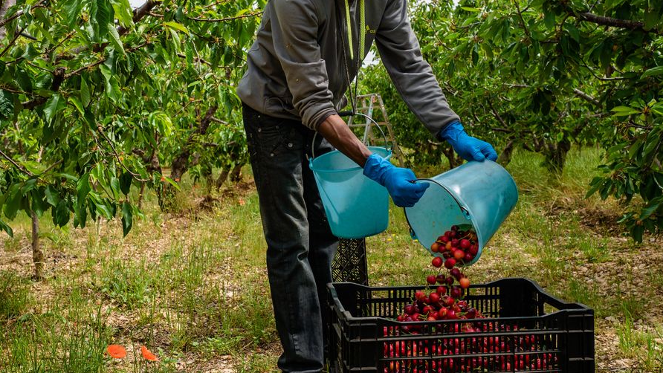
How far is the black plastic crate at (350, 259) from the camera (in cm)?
302.7
